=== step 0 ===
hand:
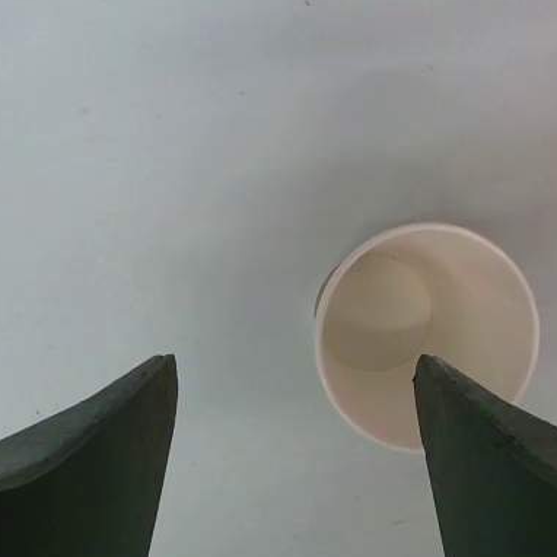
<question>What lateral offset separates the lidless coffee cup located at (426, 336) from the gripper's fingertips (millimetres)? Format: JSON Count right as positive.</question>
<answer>{"right_mm": 69}</answer>
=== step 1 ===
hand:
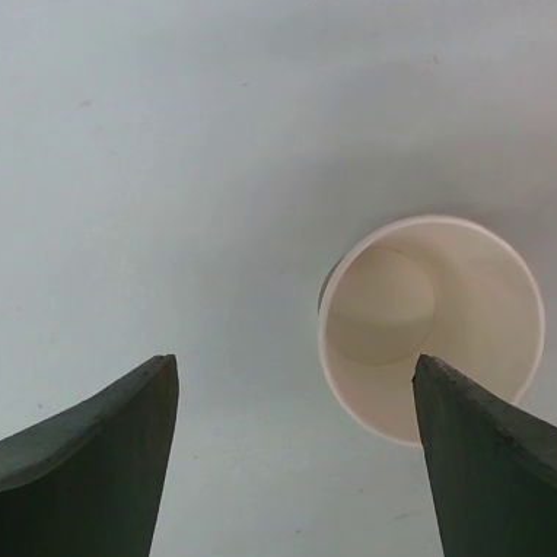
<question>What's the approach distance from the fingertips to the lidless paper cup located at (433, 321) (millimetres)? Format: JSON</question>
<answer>{"result_mm": 103}</answer>
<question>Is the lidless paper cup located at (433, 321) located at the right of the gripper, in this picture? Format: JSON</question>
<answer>{"result": true}</answer>
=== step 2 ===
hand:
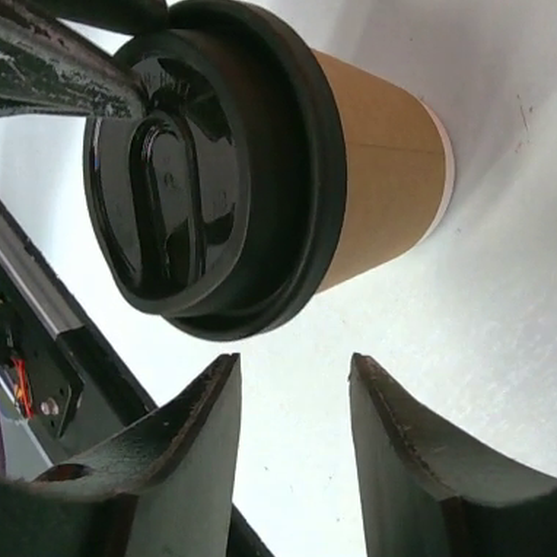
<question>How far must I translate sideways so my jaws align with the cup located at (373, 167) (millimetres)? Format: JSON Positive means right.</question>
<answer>{"right_mm": 20}</answer>
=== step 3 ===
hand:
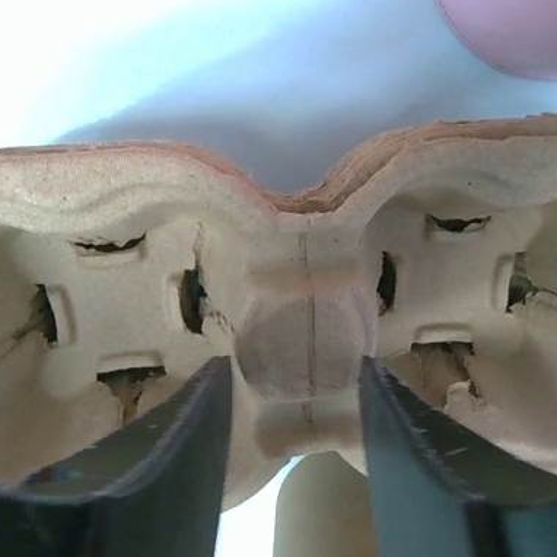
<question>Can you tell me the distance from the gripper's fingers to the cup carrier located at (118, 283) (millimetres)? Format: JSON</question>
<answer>{"result_mm": 67}</answer>
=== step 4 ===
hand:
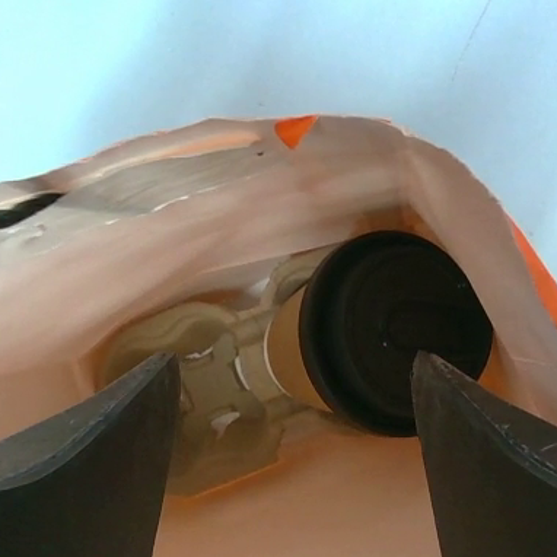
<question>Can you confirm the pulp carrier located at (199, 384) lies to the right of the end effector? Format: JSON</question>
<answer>{"result": false}</answer>
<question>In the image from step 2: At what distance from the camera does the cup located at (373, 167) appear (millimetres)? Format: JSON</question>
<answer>{"result_mm": 143}</answer>
